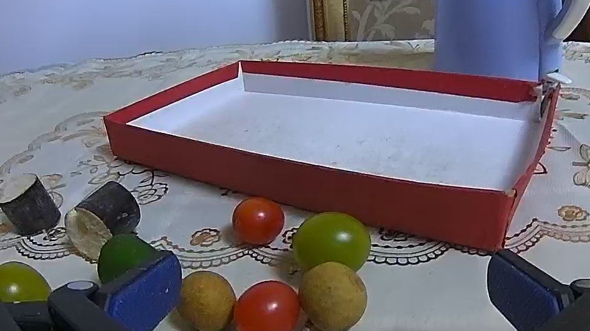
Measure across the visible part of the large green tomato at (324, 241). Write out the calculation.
Physical size ≈ 3.6 cm
Opposite edges: (291, 241), (370, 241)
Size in pixels = 370 - 291 = 79 px
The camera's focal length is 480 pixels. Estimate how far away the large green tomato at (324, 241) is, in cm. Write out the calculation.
Depth = focal length × physical size / size in pixels = 480 × 3.6 / 79 = 21.9 cm
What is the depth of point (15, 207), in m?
0.249
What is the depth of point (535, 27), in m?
0.440
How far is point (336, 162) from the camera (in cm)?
33.4
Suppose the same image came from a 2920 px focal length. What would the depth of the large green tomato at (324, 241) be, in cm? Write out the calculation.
Depth = focal length × physical size / size in pixels = 2920 × 3.6 / 79 = 133.1 cm
